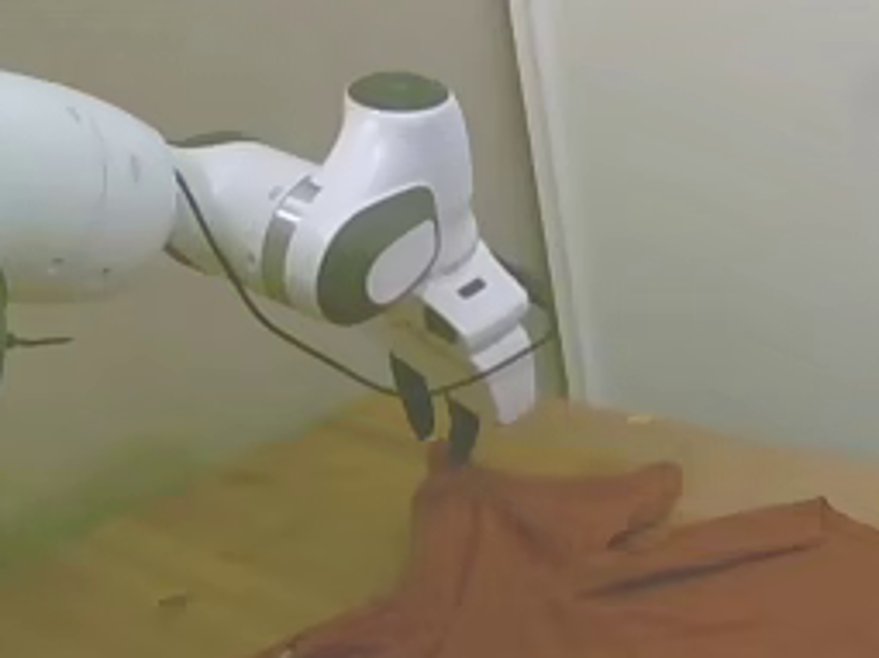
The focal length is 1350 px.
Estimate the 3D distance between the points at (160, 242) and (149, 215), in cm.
2.0
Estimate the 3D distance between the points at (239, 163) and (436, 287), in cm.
16.2
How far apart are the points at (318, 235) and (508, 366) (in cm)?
19.2
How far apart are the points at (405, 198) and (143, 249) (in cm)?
23.6
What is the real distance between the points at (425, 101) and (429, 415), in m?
0.330
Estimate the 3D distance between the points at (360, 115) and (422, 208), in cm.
7.3
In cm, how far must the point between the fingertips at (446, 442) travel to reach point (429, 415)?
2.7
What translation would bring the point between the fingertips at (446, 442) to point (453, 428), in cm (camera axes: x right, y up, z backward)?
1.2, 1.9, 4.8
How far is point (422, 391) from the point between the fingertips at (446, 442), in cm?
5.4
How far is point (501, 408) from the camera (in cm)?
98.0
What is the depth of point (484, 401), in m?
0.994
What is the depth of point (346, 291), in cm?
84.8
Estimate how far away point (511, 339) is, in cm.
97.4
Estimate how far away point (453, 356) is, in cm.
100.2
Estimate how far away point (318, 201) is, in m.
0.855
